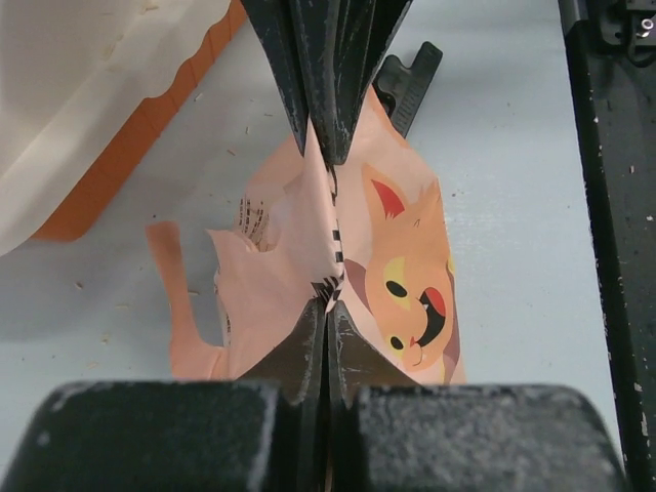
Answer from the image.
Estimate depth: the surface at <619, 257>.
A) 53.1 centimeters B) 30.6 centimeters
B) 30.6 centimeters

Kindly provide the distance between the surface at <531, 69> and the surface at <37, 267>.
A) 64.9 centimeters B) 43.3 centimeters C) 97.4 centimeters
B) 43.3 centimeters

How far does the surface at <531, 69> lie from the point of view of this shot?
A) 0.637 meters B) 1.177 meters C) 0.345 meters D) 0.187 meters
C) 0.345 meters

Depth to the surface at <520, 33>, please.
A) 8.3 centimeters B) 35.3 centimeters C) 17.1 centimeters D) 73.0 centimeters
B) 35.3 centimeters

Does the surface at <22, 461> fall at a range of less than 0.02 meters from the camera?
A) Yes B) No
B) No

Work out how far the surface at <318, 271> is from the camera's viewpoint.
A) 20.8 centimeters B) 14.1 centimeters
B) 14.1 centimeters

